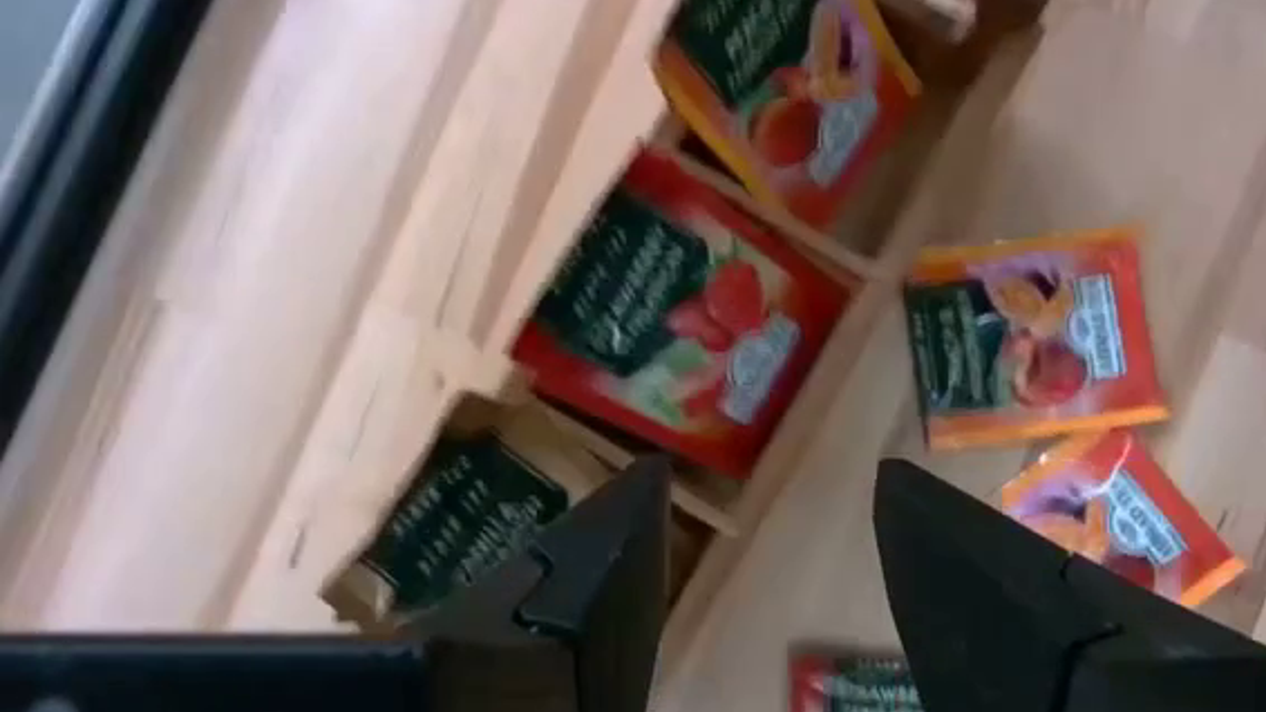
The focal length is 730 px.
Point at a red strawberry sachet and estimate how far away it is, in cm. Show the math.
Pixel: (674, 336)
Endpoints: (620, 426), (748, 218)
Span in the image = √((748 − 620)² + (426 − 218)²) = 244 px
Physical span ≈ 6.6 cm
Distance from the camera = focal length × physical span / span in the image = 730 × 6.6 / 244 = 19.7 cm
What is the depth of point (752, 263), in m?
0.201
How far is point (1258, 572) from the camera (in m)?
0.231
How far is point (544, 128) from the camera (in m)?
0.246
